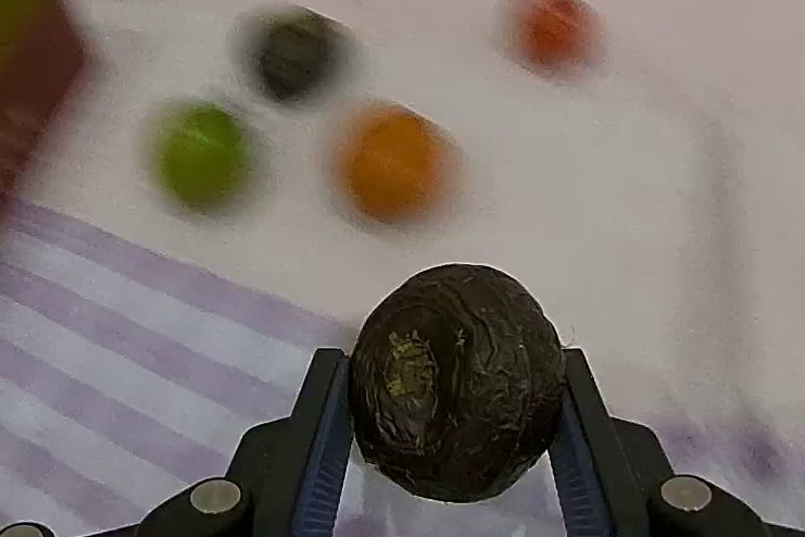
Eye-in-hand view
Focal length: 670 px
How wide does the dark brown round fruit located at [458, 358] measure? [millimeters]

36 mm

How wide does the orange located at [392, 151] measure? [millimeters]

37 mm

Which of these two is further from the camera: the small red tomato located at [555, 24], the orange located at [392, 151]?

the small red tomato

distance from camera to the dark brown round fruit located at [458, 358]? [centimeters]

10.3 cm

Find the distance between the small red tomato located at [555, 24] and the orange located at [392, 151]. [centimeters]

8.9 cm

